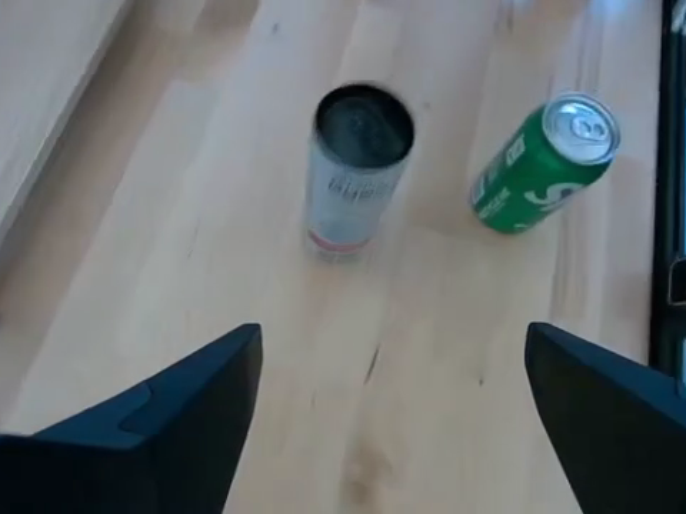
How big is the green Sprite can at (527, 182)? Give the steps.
Real span ≈ 12.7 cm
Edges: (486, 224), (605, 105)
Span in pixels = √((605 − 486)² + (224 − 105)²) = 168 px
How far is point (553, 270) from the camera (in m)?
0.407
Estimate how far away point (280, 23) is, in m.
0.449
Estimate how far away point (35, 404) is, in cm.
32.3
